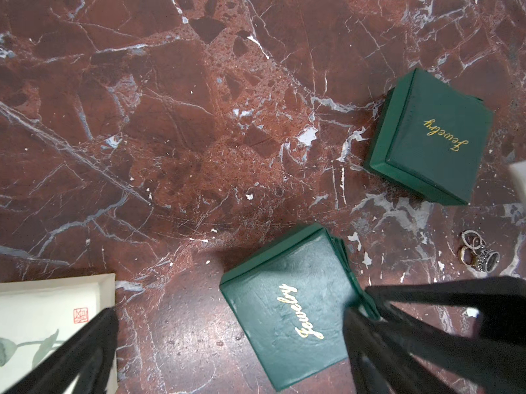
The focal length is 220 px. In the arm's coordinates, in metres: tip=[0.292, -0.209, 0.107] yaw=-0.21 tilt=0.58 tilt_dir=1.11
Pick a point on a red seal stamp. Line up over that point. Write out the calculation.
Red seal stamp: at (81, 312)
Where the gripper would land: (213, 269)
Gap right in the picture ≈ -0.087 m
Gap up in the picture ≈ -0.014 m
Picture right, in the arm's axes = (cos(yaw), sin(yaw)) = (cos(-0.21), sin(-0.21)) = (0.978, -0.208)
Picture up, in the arm's axes = (-sin(yaw), cos(yaw)) = (0.208, 0.978)
Move = gap right × picture right + gap up × picture up = -0.087 × (0.978, -0.208) + (-0.014) × (0.208, 0.978) = (-0.088, 0.004) m
New position = tip + move = (0.292, -0.209) + (-0.088, 0.004) = (0.204, -0.205) m
Length of the move = √((-0.088)² + 0.004²) = 0.088 m
Already lined up (within 0.02 m)? 0.088 ≥ 0.02, so no
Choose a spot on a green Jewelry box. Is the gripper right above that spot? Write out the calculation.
Green Jewelry box: at (427, 148)
Where the gripper would land: (213, 269)
Gap right in the picture ≈ 0.175 m
Gap up in the picture ≈ 0.095 m
Picture right, in the arm's axes = (cos(yaw), sin(yaw)) = (cos(-0.21), sin(-0.21)) = (0.978, -0.208)
Picture up, in the arm's axes = (-sin(yaw), cos(yaw)) = (0.208, 0.978)
Move = gap right × picture right + gap up × picture up = 0.175 × (0.978, -0.208) + 0.095 × (0.208, 0.978) = (0.191, 0.057) m
New position = tip + move = (0.292, -0.209) + (0.191, 0.057) = (0.483, -0.152) m
Length of the move = √(0.191² + 0.057²) = 0.199 m
Lined up (within 0.02 m)? 0.199 ≥ 0.02, so no
